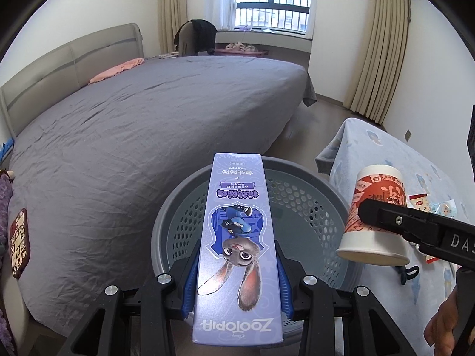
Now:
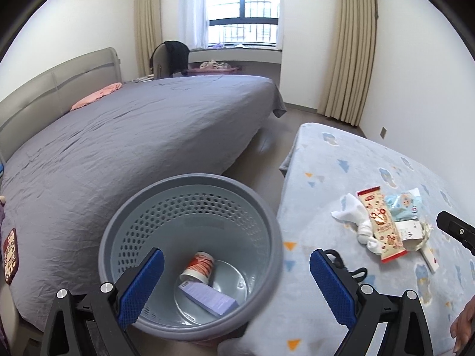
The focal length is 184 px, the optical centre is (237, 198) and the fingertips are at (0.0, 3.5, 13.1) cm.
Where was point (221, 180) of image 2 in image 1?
[286, 165]
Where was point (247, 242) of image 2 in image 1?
[307, 233]
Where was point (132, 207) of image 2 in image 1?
[191, 187]
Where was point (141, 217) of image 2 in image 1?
[197, 200]
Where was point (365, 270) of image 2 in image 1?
[417, 268]
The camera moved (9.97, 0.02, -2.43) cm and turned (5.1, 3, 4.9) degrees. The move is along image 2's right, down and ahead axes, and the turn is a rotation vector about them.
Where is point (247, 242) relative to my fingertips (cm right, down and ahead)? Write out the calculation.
Match in image 1: (307, 233)
Lens distortion: too large to triangulate
Depth by eye ≈ 35.2 cm
Right of the camera = (x - centre x) × depth / focal length = (247 - 237) × 35.2 / 184 = 1.9 cm
Down from the camera = (y - centre y) × depth / focal length = (242 - 198) × 35.2 / 184 = 8.4 cm
From the fingertips = (right, down, depth) - fingertips = (1.9, 8.4, 35.2) - (0.0, 3.5, 13.1) = (1.9, 4.9, 22.1) cm
Between the fingers? no
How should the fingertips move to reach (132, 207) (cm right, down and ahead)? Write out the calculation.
Match in image 1: (191, 187)
Lens distortion: too large to triangulate
Depth by eye ≈ 28.0 cm
Right of the camera ≈ -18.3 cm
Down from the camera ≈ 1.5 cm
From the fingertips = (right, down, depth) - fingertips = (-18.3, 1.5, 28.0) - (0.0, 3.5, 13.1) = (-18.3, -2.0, 14.9) cm
Between the fingers? no
